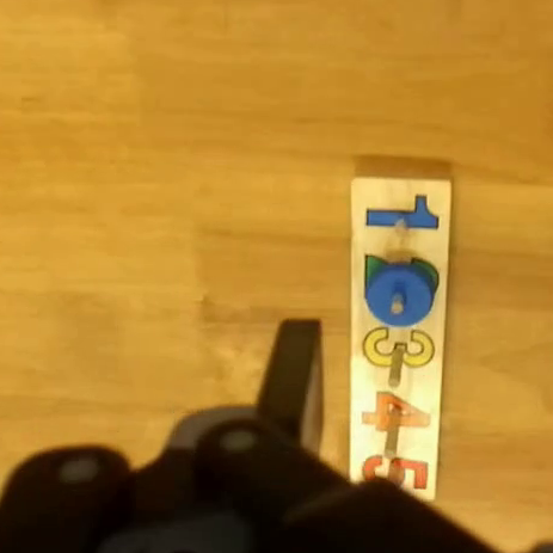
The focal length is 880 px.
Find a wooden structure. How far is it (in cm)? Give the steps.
Position in the image: (422, 380)
Edge pixels: (351, 330), (444, 331)
Size in pixels = sqrt((444 - 351)^2 + (331 - 330)^2) = 93 px
Actual size ≈ 5.5 cm
Distance from the camera = focal length * actual size / size in pixels = 880 * 5.5 / 93 = 52.0 cm
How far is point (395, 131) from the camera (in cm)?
46.6
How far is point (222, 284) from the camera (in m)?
0.511
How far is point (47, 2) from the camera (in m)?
0.450
